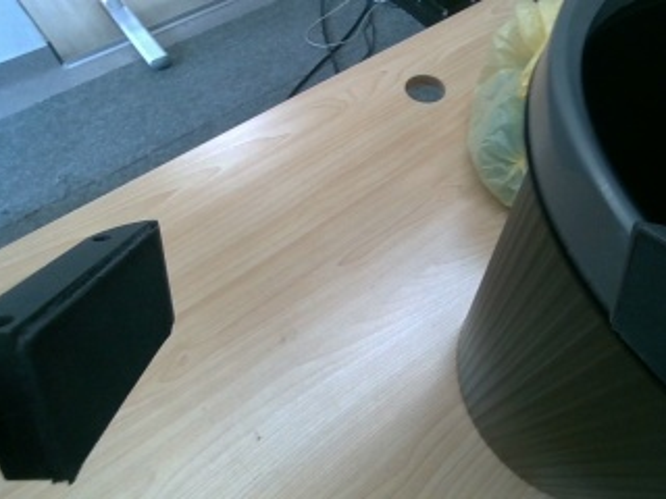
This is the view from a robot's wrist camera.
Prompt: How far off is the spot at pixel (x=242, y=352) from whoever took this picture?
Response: 0.4 m

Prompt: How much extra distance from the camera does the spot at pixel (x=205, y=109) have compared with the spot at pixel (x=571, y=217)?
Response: 1.3 m

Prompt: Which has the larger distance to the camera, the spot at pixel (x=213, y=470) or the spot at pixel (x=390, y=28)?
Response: the spot at pixel (x=390, y=28)

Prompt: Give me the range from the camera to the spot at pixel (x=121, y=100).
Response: 1.5 m

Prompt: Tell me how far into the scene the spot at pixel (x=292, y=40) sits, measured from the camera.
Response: 1.6 m

